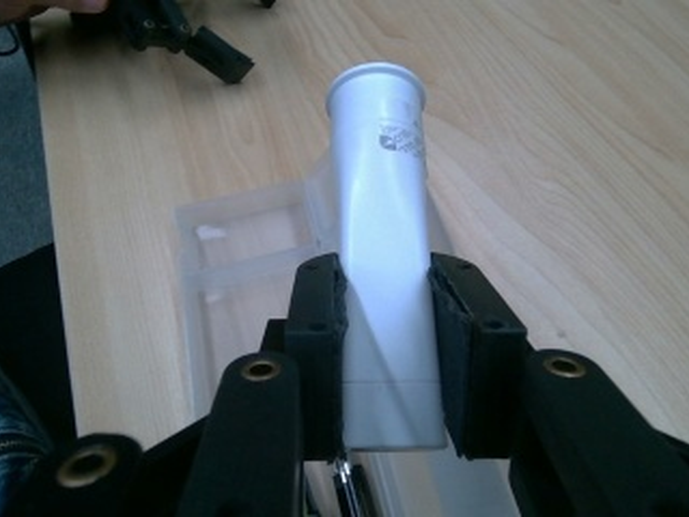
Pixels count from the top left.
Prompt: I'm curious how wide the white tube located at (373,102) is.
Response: around 2.0 cm

